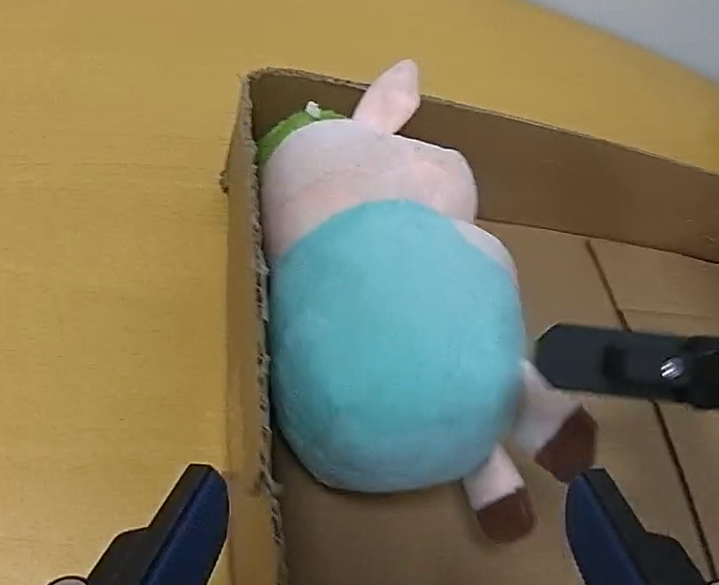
From this vantage point, how far off is the spot at (482, 131)?
[a] 32.5 centimeters
[b] 61.9 centimeters
[c] 117.7 centimeters
[d] 223.8 centimeters
a
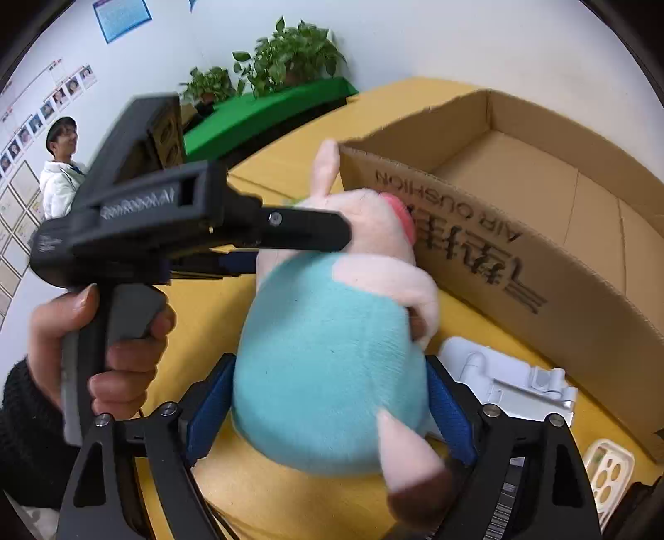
From this vantage point, how far off is the spot at (497, 175)?
[a] 22.2 centimeters
[b] 41.4 centimeters
a
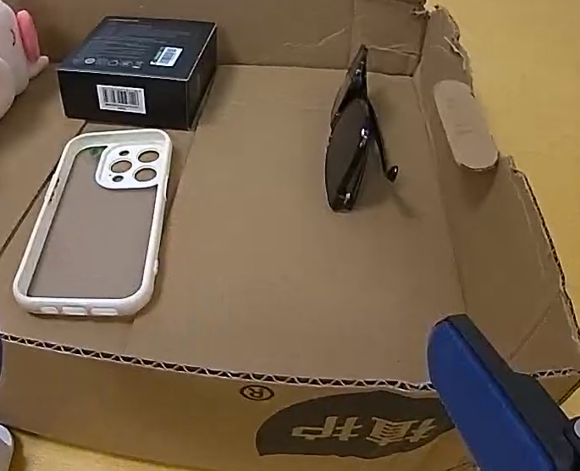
From this vantage point, how far off is the spot at (104, 125)?
[a] 37.4 centimeters
[b] 18.7 centimeters
a
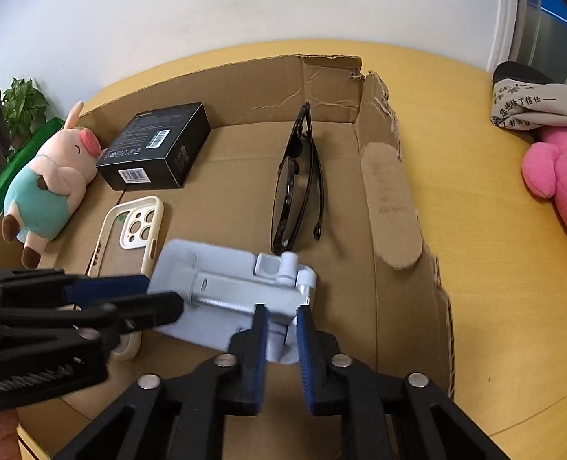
From this vantage point, how far off is the spot at (312, 271)?
[a] 30.4 centimeters
[b] 15.3 centimeters
b
